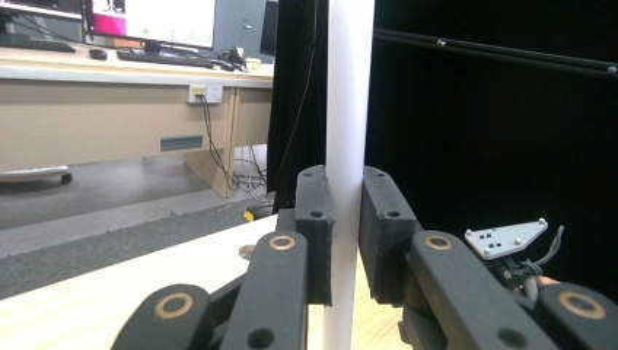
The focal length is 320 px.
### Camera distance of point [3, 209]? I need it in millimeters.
Approx. 1435 millimeters.

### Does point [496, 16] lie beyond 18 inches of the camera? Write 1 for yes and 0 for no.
1

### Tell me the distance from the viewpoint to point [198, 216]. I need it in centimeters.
Approx. 167.7 centimeters.

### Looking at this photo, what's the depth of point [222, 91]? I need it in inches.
Approx. 63.2 inches.

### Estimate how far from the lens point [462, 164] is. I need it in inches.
Approx. 46.4 inches.

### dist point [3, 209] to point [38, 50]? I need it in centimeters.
Approx. 74.3 centimeters.

